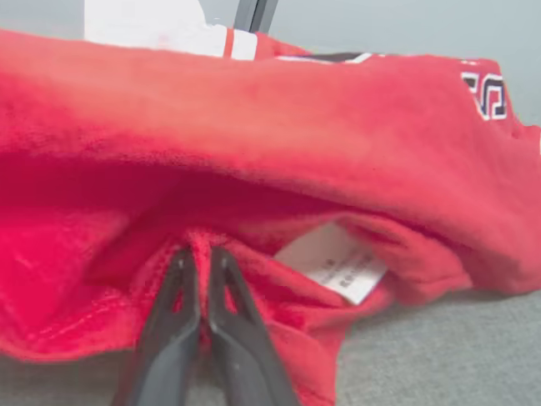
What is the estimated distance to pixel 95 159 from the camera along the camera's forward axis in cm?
8.4

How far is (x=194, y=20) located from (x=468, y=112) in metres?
0.113

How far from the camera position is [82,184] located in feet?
0.295

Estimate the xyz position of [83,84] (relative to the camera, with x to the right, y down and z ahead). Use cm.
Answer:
(-4.0, -2.6, 8.5)

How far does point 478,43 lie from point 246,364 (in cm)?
95.5

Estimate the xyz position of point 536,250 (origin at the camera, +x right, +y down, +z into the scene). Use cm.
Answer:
(11.5, 2.1, 19.2)

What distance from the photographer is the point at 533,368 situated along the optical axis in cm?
17.7

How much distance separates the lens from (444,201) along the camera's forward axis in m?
0.131

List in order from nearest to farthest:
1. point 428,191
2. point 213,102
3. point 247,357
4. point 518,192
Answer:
1. point 247,357
2. point 213,102
3. point 428,191
4. point 518,192

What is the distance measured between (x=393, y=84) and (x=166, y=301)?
10.2cm

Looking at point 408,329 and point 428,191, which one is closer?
point 428,191

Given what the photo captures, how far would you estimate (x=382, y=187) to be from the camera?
11.5 cm

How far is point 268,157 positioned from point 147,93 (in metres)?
0.032

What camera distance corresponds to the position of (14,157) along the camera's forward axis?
3.17 inches

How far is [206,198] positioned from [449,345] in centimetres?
12.3

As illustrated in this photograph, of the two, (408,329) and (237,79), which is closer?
(237,79)

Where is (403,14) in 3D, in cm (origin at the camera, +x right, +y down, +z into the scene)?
(22.8, -32.8, 76.7)

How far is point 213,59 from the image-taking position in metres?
0.117

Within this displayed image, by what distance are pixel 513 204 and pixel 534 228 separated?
0.069ft

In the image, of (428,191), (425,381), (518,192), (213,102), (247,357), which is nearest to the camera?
(247,357)

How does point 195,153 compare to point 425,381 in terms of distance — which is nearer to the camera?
point 195,153

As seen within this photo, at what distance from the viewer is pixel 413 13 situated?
0.772 m

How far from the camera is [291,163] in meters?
0.099
